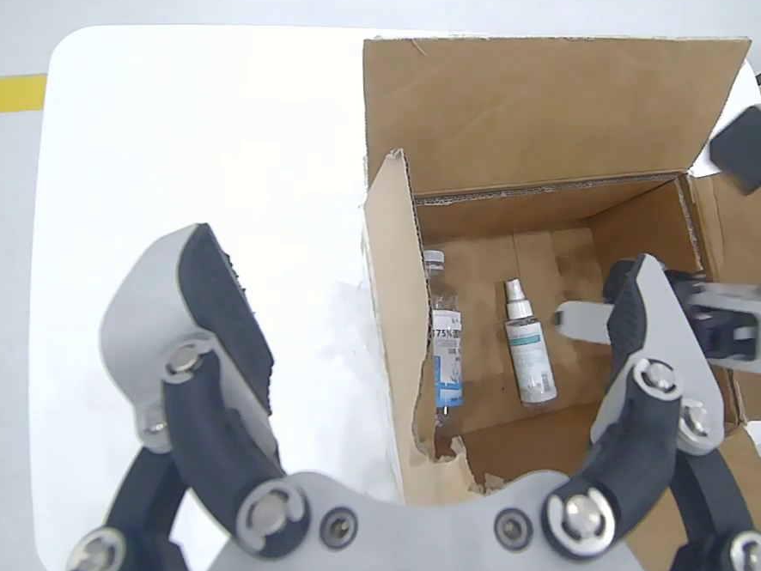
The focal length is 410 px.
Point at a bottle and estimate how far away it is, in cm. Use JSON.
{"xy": [523, 328], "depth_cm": 44.6}
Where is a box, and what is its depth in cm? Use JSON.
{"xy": [542, 160], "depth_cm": 33.1}
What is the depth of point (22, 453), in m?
0.843
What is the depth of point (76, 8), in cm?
105.2
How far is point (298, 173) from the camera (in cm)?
47.2
